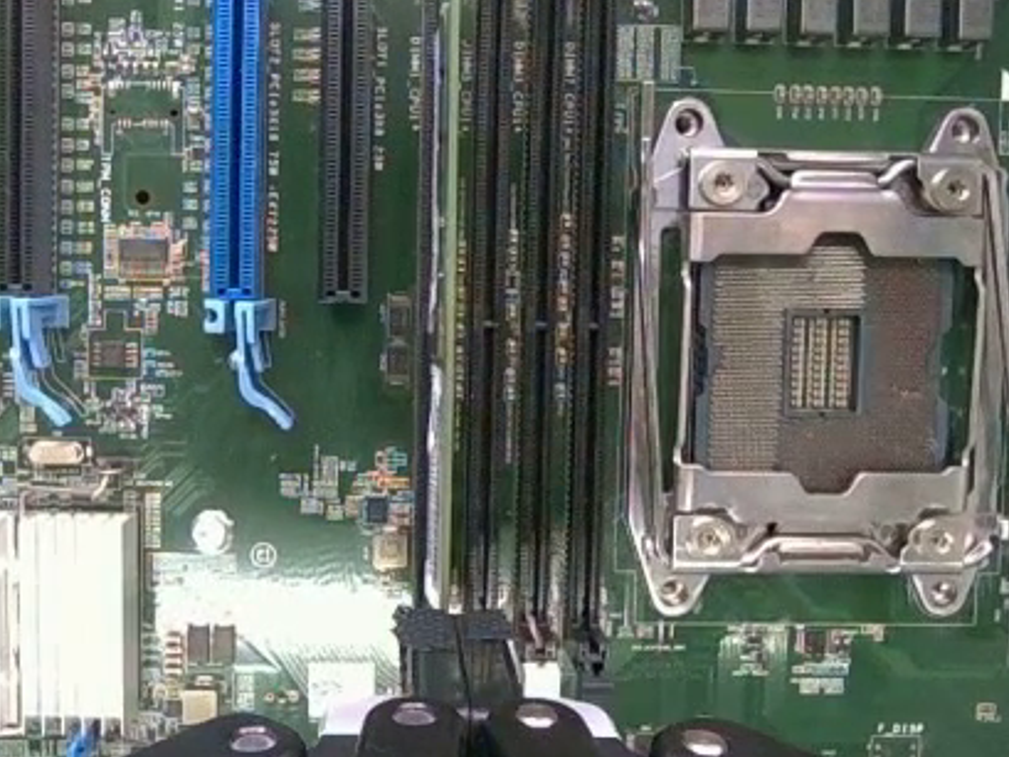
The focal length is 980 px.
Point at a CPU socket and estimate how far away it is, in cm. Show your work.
Location: (825, 390)
Edge pixels: (830, 154), (830, 570)
Size in pixels = 570 − 154 = 416 px
Real size ≈ 8.3 cm
Depth = focal length × real size ÷ size in pixels = 980 × 8.3 ÷ 416 = 19.6 cm
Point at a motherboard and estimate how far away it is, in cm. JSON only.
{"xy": [299, 193], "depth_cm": 19.1}
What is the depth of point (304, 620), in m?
0.196
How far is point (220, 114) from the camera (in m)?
0.182
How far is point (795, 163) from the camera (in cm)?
18.9
